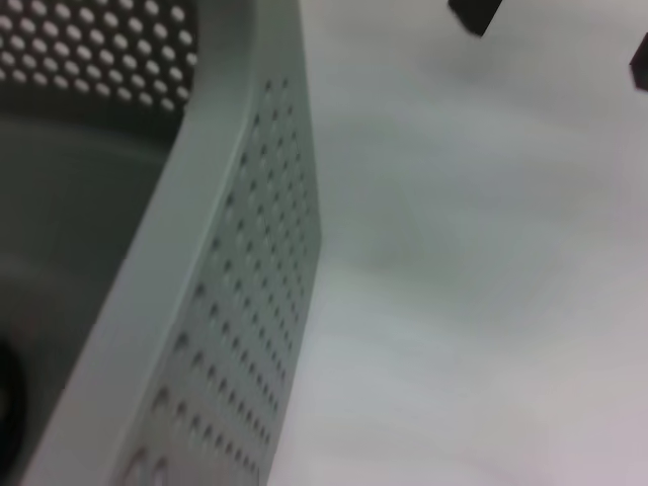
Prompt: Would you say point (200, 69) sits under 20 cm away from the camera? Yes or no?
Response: yes

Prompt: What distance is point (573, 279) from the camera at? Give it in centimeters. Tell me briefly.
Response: Looking through the camera, point (573, 279) is about 25.0 cm away.

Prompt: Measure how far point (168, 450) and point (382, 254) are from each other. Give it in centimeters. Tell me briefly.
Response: Taking depth into account, point (168, 450) and point (382, 254) are 16.2 cm apart.

